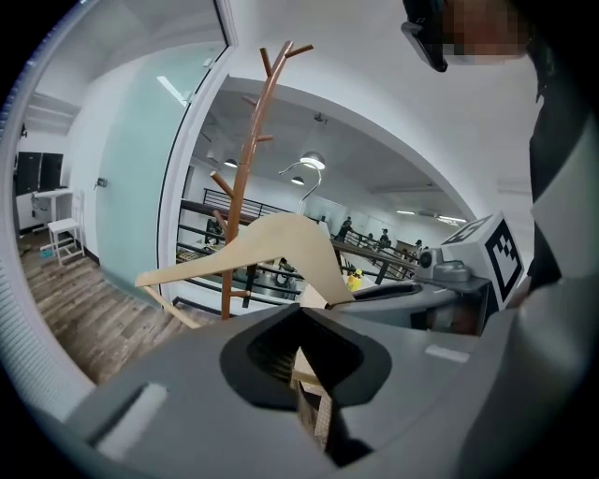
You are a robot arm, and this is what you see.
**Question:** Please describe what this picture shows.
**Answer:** A gripper holds a pale wooden clothes hanger in front of a reddish-brown branching coat rack, with a frosted glass door on the left and an open area with people beyond a dark railing.

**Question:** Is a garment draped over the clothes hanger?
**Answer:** No, the clothes hanger is bare.

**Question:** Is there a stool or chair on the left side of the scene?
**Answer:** Yes, a white one.

**Question:** Not the pixel distance, the real one: how far is the point at 260,169 from the reddish-brown branching coat rack at 245,168?
**Answer:** Taking depth into account, the point at 260,169 and the reddish-brown branching coat rack at 245,168 are 671.0 cm apart.

